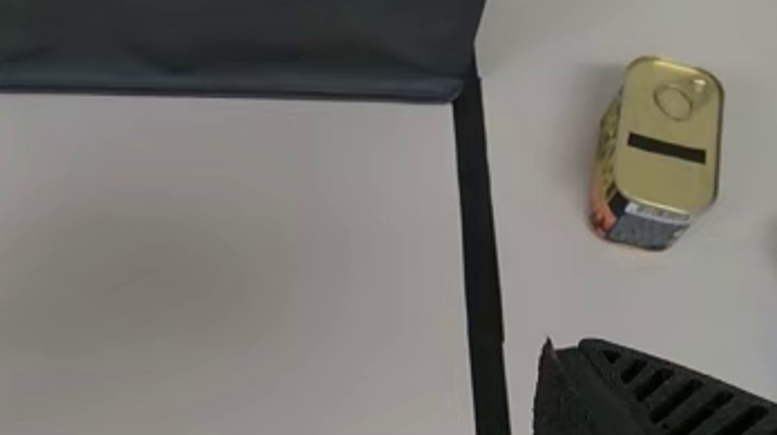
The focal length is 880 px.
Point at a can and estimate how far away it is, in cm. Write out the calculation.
Pixel: (662, 132)
Endpoints: (646, 249), (672, 61)
Span in pixels = sqrt((672 - 646)^2 + (249 - 61)^2) = 190 px
True span: about 10.9 cm
Distance = focal length * true span / span in pixels = 880 * 10.9 / 190 = 50.5 cm
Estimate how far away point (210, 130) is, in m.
0.53
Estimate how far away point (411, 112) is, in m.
0.53
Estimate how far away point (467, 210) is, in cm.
50.6
